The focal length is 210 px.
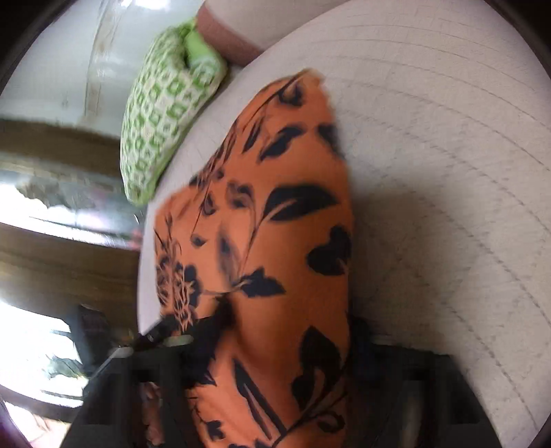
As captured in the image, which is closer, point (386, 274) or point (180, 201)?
point (386, 274)

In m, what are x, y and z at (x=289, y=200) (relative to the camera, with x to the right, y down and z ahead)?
(0.005, -0.017, 0.088)

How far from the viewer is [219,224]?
0.125 metres

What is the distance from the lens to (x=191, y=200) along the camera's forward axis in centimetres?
17.1

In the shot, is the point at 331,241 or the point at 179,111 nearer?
the point at 331,241

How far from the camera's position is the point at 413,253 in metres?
0.089

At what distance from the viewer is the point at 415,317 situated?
0.081 m

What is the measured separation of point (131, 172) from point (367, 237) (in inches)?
23.56

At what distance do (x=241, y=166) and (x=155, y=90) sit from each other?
0.415 metres

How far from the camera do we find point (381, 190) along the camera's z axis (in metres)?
0.107

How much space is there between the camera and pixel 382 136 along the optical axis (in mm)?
110

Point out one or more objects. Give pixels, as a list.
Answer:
- wooden-framed window (52, 258)

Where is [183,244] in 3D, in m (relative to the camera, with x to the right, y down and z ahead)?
(-0.076, 0.004, 0.160)

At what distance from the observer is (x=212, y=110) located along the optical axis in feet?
1.227

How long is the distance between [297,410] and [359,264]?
8.1 centimetres

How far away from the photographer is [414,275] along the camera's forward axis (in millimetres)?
87

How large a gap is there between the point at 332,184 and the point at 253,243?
44 mm
